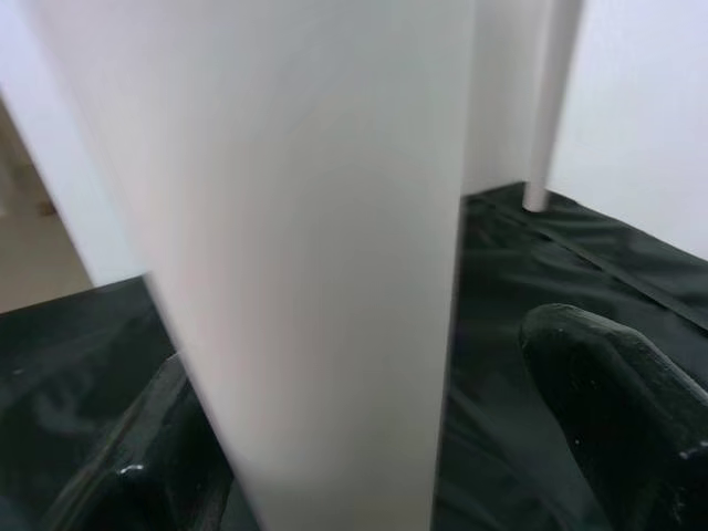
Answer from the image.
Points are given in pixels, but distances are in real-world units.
Straight-line distance, pixel (633, 467) to pixel (550, 405): 0.9 inches.
Pixel (292, 485) appears at a camera distance of 2.7 inches.
Given pixel (550, 405) and pixel (642, 373), the farther one from the lens is pixel (550, 405).
The distance from the camera to pixel (365, 488) is 2.8 inches.
